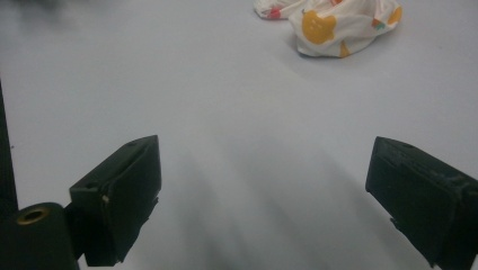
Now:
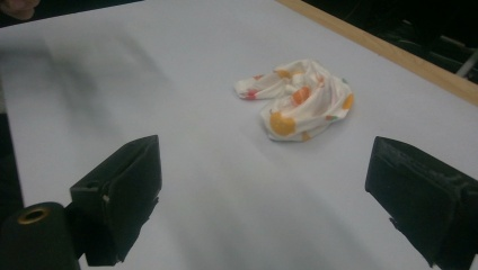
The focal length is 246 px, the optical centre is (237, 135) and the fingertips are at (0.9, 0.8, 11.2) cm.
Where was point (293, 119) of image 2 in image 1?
[333, 16]
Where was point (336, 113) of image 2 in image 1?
[383, 22]
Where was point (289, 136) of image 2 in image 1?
[327, 45]
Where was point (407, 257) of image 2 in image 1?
out of view
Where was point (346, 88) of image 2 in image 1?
[392, 1]
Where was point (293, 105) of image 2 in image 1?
[331, 3]
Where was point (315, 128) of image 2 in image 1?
[357, 40]
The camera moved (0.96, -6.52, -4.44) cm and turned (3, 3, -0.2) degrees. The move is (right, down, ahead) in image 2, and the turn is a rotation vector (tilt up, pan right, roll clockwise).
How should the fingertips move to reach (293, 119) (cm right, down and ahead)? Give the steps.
In image 1: (333, 16)
Lens distortion: small
Without the rotation = (333, 16) rotated by (-3, -3, 0.2) degrees = (317, 34)
Parallax in y = 34 - 119 = -85 px
Pixels from centre = 34 - 135 = -101 px
Depth = (focal length * move down - pixels from centre * move ahead) / parallax = (246 * (-6.52) - (-101) * (-4.44)) / (-85) = (-1603.92 - 448.44) / (-85) = -2052.36 / (-85) = 24.1 cm
Right of the camera = (x - centre x) * depth / focal length = (293 - 237) * 24.1 / 246 = 5.5 cm
Down from the camera = (y - centre y) * depth / focal length = (119 - 135) * 24.1 / 246 = -1.6 cm
From the fingertips = (right, down, depth) - fingertips = (5.5, -1.6, 24.1) - (0.9, 0.8, 11.2) = (4.6, -2.4, 12.9) cm
If I closed now, would that point be between the fingertips? no
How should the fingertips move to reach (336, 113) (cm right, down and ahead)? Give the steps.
In image 1: (383, 22)
Lens distortion: small
Without the rotation = (383, 22) rotated by (-3, -3, 0.2) degrees = (364, 41)
Parallax in y = 41 - 113 = -72 px
Pixels from centre = 41 - 135 = -94 px
Depth = (focal length * move down - pixels from centre * move ahead) / parallax = (246 * (-6.52) - (-94) * (-4.44)) / (-72) = (-1603.92 - 417.36) / (-72) = -2021.28 / (-72) = 28.1 cm
Right of the camera = (x - centre x) * depth / focal length = (336 - 237) * 28.1 / 246 = 11.3 cm
Down from the camera = (y - centre y) * depth / focal length = (113 - 135) * 28.1 / 246 = -2.5 cm
From the fingertips = (right, down, depth) - fingertips = (11.3, -2.5, 28.1) - (0.9, 0.8, 11.2) = (10.4, -3.3, 16.9) cm
If I closed now, would that point be between the fingertips? no
